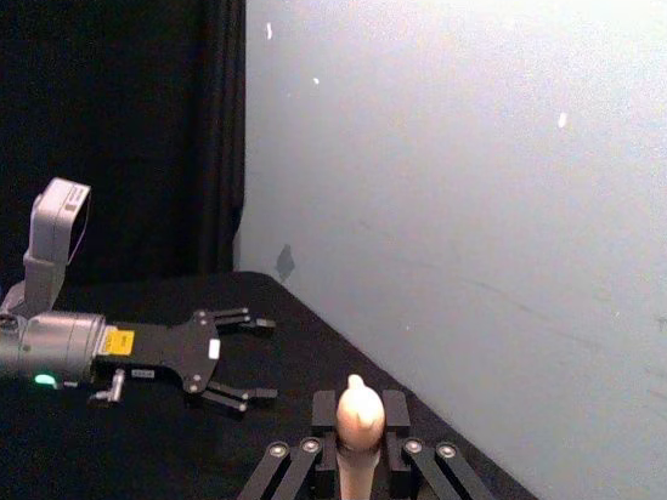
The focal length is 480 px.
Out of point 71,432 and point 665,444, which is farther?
point 71,432

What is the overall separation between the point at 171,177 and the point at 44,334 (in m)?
0.66

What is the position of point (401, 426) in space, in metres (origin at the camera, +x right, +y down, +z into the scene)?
(0.020, 0.053, 0.143)

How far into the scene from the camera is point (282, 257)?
0.90 m

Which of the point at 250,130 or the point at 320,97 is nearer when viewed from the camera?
the point at 320,97

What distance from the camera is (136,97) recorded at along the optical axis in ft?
2.95

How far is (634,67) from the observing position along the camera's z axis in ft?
1.23

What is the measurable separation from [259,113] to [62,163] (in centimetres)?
36.8

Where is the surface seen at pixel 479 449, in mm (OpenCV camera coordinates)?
(164, 224, 531)

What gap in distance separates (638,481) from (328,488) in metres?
0.39

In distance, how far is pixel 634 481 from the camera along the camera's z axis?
397 mm

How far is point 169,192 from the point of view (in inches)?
38.86

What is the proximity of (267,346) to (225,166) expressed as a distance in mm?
449

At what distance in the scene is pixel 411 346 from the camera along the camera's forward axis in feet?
2.03

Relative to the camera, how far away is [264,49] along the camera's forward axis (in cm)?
89.0

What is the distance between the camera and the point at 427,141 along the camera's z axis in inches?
22.37

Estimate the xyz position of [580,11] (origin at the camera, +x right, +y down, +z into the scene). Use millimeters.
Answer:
(212, -205, 407)

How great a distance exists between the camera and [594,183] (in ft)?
1.34

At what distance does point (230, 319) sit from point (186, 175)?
62.7 cm

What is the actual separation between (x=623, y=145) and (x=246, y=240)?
77.4 centimetres

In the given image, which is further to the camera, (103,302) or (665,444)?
(103,302)

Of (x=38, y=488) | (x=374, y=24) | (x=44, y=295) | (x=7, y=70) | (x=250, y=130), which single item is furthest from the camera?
(x=250, y=130)

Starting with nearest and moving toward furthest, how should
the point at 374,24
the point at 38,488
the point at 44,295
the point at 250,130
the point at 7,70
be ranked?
1. the point at 44,295
2. the point at 38,488
3. the point at 374,24
4. the point at 7,70
5. the point at 250,130
